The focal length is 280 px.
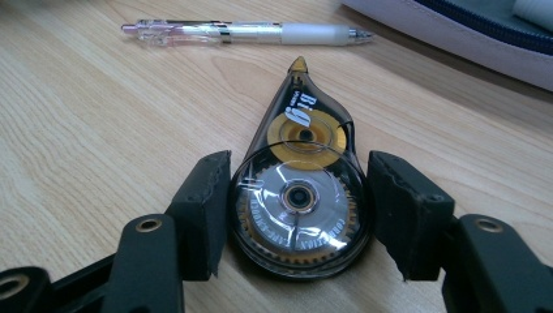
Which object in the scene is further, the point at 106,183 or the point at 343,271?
the point at 106,183

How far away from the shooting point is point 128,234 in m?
0.061

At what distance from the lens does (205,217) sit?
66mm

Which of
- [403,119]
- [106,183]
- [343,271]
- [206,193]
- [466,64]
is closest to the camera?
[206,193]

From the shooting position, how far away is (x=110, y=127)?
13.1cm

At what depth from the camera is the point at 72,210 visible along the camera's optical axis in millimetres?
107

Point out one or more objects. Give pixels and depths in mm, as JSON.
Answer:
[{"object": "pen", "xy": [249, 31], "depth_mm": 163}, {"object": "correction tape", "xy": [300, 196], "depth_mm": 81}]

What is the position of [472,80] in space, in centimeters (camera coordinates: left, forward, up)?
(-10.5, 15.0, 4.1)

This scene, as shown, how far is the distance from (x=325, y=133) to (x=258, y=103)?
5.5cm

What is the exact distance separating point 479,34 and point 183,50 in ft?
0.496

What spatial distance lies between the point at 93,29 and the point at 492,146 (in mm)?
232

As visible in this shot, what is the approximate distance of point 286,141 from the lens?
0.090 meters

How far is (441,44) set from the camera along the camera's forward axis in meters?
0.146

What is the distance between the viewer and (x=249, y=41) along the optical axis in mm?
167

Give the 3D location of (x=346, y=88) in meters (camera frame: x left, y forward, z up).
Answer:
(-0.036, 0.146, 0.035)

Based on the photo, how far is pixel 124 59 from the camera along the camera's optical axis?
161mm

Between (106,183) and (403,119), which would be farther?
(403,119)

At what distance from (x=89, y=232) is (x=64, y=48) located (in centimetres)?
12.7
